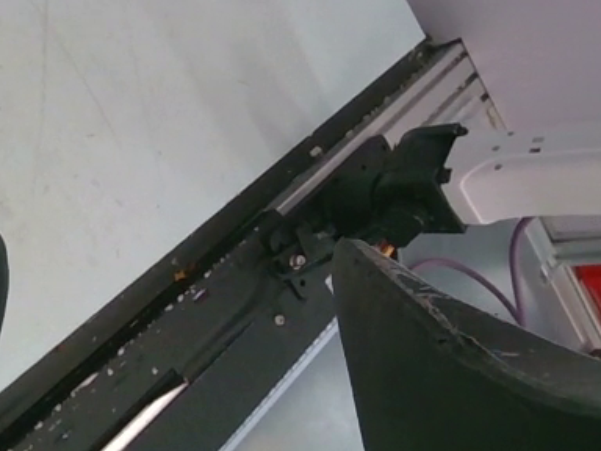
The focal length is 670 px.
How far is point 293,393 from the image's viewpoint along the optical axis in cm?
61.7

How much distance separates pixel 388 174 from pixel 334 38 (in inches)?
8.13

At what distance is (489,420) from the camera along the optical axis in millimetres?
86

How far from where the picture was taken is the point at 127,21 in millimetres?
541

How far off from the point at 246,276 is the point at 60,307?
174mm

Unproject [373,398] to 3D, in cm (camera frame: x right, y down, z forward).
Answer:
(1.2, 3.0, 12.6)

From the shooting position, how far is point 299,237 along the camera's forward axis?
2.056 feet

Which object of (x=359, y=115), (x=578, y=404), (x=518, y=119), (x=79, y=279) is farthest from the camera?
(x=518, y=119)

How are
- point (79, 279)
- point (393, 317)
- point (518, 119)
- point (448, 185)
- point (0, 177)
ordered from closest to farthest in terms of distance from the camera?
point (393, 317)
point (0, 177)
point (79, 279)
point (448, 185)
point (518, 119)

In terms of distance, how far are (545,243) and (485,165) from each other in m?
0.43

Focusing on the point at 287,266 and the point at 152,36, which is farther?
the point at 287,266

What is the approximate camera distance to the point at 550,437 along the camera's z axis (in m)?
0.07

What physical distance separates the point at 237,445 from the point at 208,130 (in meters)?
0.27

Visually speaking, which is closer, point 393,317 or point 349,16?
point 393,317

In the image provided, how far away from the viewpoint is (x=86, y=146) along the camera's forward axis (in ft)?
1.65

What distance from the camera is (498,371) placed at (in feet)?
0.28

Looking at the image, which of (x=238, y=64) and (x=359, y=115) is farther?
(x=359, y=115)

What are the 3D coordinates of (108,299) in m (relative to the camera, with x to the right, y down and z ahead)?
(-0.147, 0.057, 0.505)

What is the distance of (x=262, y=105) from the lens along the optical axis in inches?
24.90

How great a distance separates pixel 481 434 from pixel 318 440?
56.9 cm

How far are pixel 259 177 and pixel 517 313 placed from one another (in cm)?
39.6

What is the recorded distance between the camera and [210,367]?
55.8 centimetres

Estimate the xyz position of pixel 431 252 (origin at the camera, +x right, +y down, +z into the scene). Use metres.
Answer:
(0.136, 0.028, 0.772)
